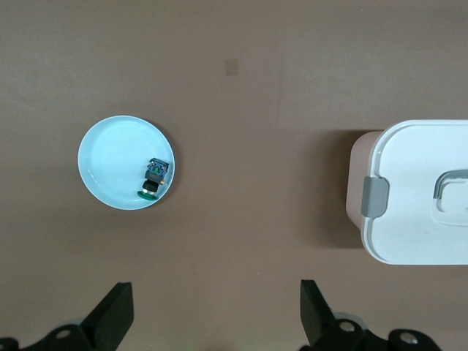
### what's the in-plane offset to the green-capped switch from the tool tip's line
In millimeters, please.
Translate 148 mm left and 29 mm up.

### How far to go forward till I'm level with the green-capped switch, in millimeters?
Around 380 mm to go.

